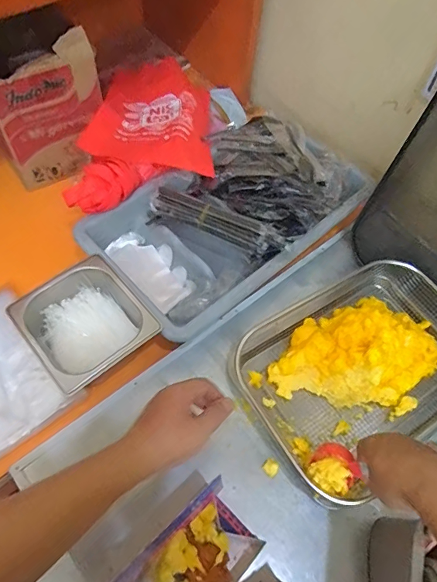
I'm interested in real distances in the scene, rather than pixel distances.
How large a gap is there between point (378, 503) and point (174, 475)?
285mm

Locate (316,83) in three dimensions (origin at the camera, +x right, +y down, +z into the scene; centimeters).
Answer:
(22.4, -47.7, 99.2)

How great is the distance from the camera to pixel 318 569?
1.773 feet

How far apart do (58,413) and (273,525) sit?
13.26 inches

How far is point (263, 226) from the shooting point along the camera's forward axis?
0.721m

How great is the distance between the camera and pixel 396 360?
639mm

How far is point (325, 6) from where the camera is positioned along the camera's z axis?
0.869 m

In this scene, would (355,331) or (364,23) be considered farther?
(364,23)

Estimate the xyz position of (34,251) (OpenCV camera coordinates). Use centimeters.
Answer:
(-37.5, -8.0, 87.8)

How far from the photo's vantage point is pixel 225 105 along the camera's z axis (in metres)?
0.985

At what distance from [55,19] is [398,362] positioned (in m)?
0.982

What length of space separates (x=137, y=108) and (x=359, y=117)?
1.563 ft

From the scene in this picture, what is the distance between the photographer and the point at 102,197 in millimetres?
674

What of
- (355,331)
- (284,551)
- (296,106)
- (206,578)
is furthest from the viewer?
(296,106)

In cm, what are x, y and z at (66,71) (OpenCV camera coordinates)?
(-25.0, -36.1, 70.9)

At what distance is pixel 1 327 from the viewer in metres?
0.678

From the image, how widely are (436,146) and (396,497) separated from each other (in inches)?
21.77

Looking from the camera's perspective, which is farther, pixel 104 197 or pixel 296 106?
pixel 296 106

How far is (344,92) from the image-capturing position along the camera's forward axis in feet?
3.103

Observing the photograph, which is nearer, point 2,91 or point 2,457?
point 2,457

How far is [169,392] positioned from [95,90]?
1.891 feet

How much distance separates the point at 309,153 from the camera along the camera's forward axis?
2.649 feet

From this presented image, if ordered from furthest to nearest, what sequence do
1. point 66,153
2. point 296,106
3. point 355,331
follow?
point 296,106 → point 66,153 → point 355,331
